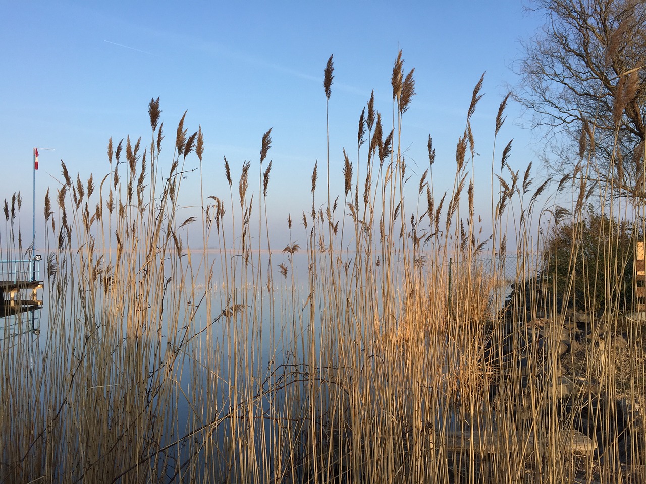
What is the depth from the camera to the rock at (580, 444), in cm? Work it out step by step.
Edge pixels: (564, 443), (596, 443)
Actual span across the view ≈ 15.3 cm
Apparent span = 596 − 564 = 32 px
Focal length ≈ 480 px
Depth = focal length × actual span ÷ apparent span = 480 × 15.3 ÷ 32 = 229.5 cm
